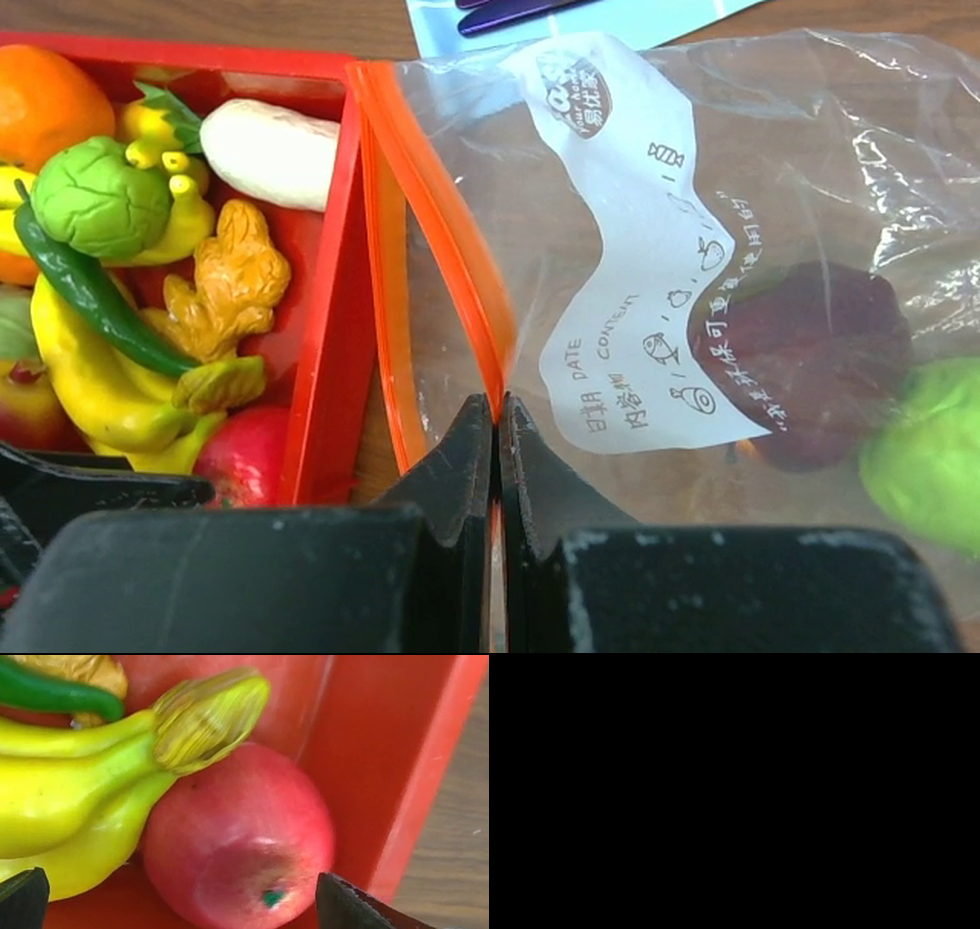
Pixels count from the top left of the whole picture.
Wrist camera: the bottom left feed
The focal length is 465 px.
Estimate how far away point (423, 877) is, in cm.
28.3
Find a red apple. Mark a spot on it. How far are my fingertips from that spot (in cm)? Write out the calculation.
Where the fingertips would meet: pixel (179, 883), depth ≈ 14.8 cm
Red apple: pixel (239, 840), depth ≈ 16.3 cm
Forward = object depth - fingertip depth = 16.3 - 14.8 = 1.5 cm
Right of the fingertips ≈ 2.0 cm
Down from the fingertips ≈ -1.3 cm
Total distance = √(forward² + right² + down²) = √(1.5² + 2.0² + (-1.3)²) = 2.8 cm
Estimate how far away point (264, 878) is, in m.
0.167
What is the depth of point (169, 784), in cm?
17.2
